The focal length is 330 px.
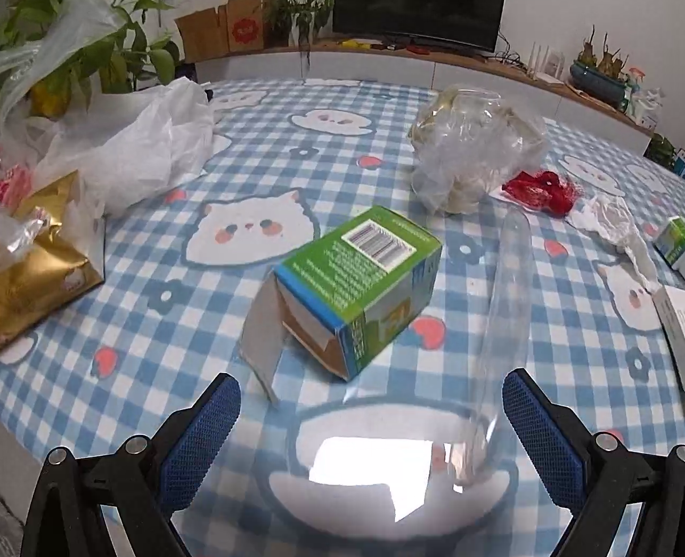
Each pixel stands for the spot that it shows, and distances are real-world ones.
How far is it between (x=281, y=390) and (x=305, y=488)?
0.176ft

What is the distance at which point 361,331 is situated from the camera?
147mm

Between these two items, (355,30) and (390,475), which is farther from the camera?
(355,30)

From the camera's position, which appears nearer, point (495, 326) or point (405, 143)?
point (495, 326)

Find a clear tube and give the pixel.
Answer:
[501, 342]

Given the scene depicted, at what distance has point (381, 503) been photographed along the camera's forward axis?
0.128m

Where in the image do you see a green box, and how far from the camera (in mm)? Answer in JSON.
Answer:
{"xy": [368, 284], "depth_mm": 148}

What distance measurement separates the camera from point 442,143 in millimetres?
194

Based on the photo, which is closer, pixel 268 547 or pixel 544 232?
pixel 268 547

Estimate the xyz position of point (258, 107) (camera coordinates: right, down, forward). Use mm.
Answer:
(-122, -237, 404)

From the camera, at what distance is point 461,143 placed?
0.624 feet

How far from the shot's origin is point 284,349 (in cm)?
18.1

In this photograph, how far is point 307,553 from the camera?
112 millimetres

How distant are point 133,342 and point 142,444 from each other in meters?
0.144

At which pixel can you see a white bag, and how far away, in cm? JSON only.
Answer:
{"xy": [149, 151], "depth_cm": 24.9}

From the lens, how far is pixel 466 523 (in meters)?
0.117

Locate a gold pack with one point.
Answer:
(22, 279)

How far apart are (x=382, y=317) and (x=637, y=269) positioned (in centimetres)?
25.3

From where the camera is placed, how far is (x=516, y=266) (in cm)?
21.9

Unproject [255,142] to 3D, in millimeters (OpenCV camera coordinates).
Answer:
(-99, -152, 337)

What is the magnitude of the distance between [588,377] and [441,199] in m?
0.162
